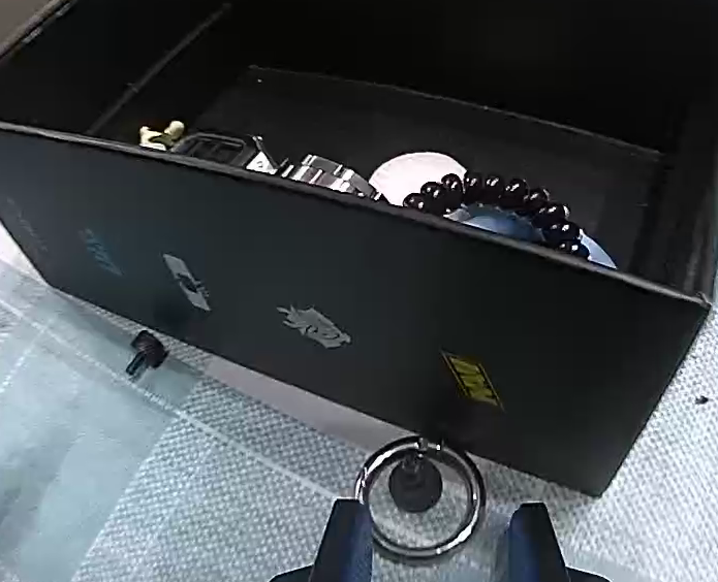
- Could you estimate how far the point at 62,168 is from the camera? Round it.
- Looks like 12 centimeters.
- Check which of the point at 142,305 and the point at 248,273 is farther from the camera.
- It would be the point at 142,305.
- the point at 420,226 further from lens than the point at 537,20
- No.
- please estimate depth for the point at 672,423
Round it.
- Somewhere near 13 centimeters.
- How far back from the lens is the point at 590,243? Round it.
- 15 centimeters.
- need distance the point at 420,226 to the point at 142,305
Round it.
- Best guess: 10 centimeters.
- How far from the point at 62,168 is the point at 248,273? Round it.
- Straight line: 5 centimeters.
